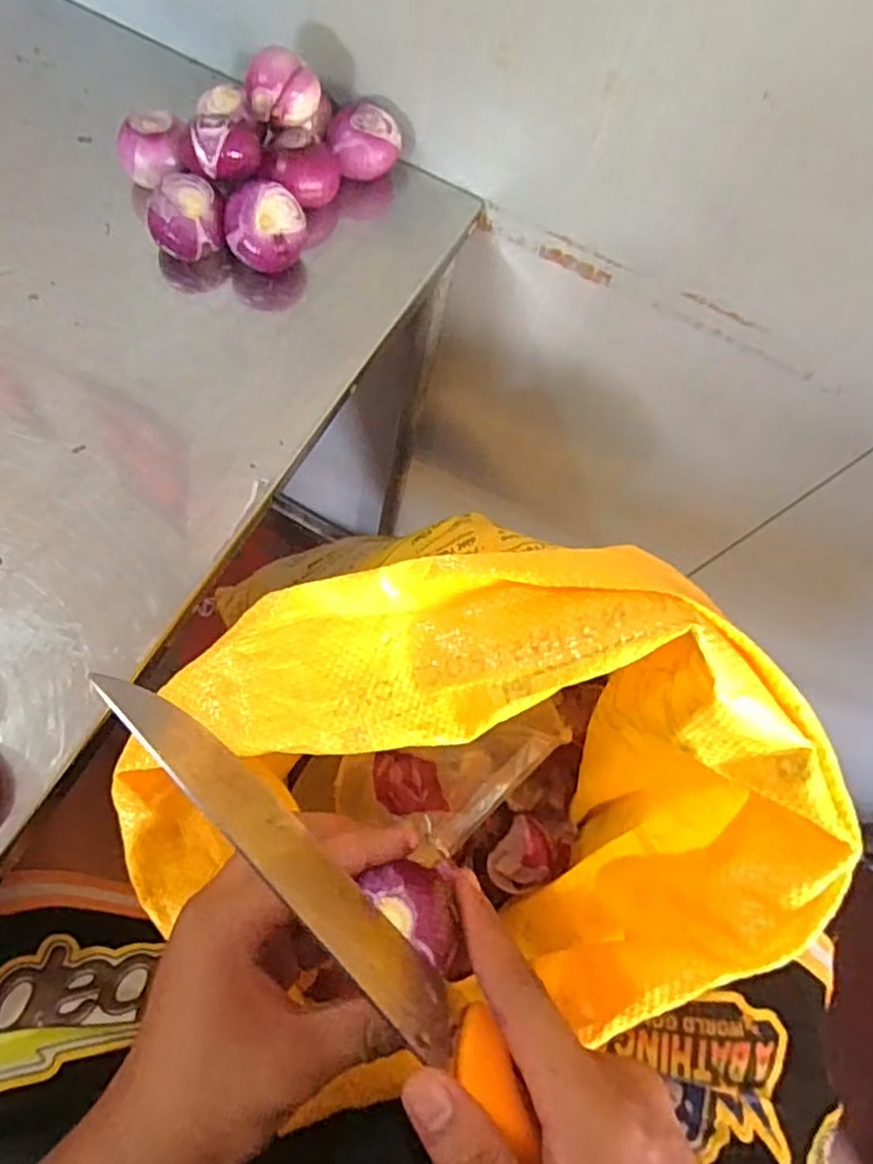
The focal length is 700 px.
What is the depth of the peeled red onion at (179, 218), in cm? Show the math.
Edge pixels: (184, 172), (184, 264)
Actual size ≈ 6.4 cm
Size in the image = 264 − 172 = 92 px
Distance = focal length × actual size / size in the image = 700 × 6.4 / 92 = 48.7 cm
